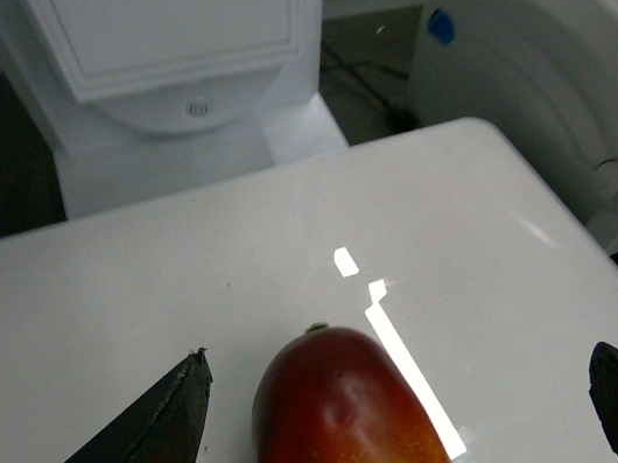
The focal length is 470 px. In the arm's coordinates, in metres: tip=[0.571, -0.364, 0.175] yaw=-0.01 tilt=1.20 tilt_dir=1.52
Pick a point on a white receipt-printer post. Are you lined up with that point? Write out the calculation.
White receipt-printer post: pixel (171, 62)
Where the gripper would land, going straight down: (369, 437)
Offset right in the image ≈ -0.101 m
Offset up in the image ≈ 0.196 m
Image right, in the arm's axes = (cos(yaw), sin(yaw)) = (cos(-0.01), sin(-0.01)) = (1.000, -0.010)
Image up, in the arm's axes = (-sin(yaw), cos(yaw)) = (0.010, 1.000)
Move = offset right · image right + offset up · image up = -0.101 · (1.000, -0.010) + 0.196 · (0.010, 1.000) = (-0.099, 0.197) m
Target = tip + move = (0.571, -0.364) + (-0.099, 0.197) = (0.472, -0.167) m
Length of the move = √((-0.099)² + 0.197²) = 0.220 m
Lined up (within 0.02 m)? 0.220 ≥ 0.02, so no
